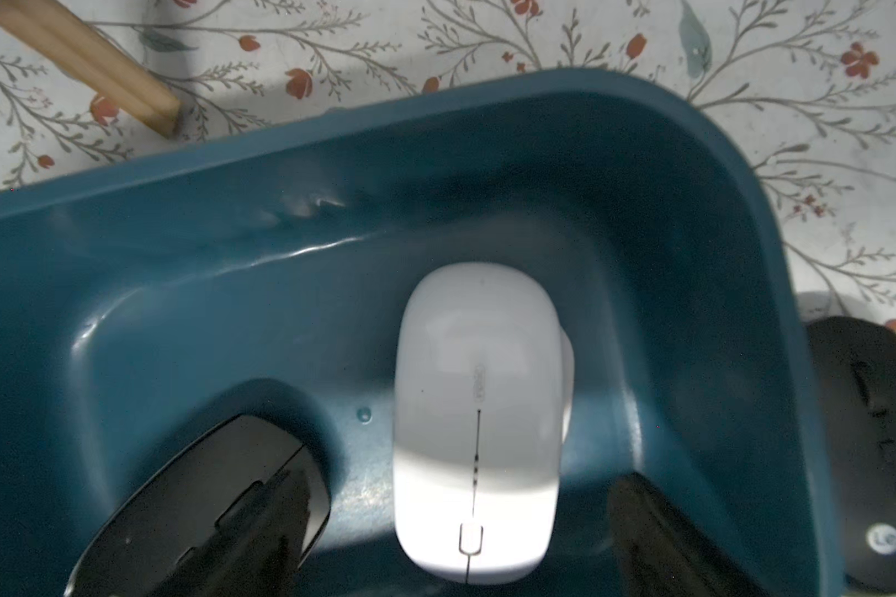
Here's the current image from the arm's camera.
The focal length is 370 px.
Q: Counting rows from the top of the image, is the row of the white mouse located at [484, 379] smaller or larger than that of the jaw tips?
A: smaller
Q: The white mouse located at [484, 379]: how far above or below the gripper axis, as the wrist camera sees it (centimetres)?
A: up 0.9 cm
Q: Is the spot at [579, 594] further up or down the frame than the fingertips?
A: down
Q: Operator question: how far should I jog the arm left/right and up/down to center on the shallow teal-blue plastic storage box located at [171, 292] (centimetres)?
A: left 11.6 cm, up 1.8 cm
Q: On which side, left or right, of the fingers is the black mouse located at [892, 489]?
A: right
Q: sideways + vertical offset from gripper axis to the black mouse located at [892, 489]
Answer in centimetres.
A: right 14.4 cm, down 2.7 cm
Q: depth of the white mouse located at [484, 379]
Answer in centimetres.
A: roughly 11.8 cm
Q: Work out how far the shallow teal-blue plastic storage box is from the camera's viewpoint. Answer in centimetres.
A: roughly 14.7 cm
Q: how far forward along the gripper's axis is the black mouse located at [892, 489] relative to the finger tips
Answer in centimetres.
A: roughly 2.1 cm
